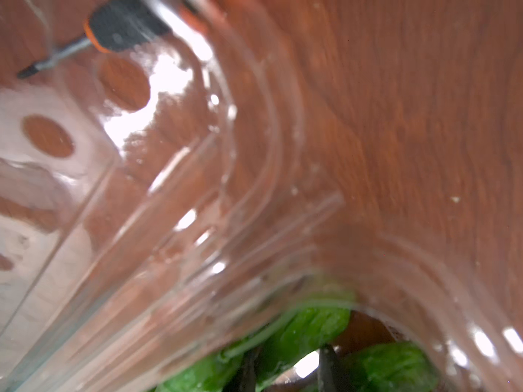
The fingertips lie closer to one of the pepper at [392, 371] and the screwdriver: the pepper.
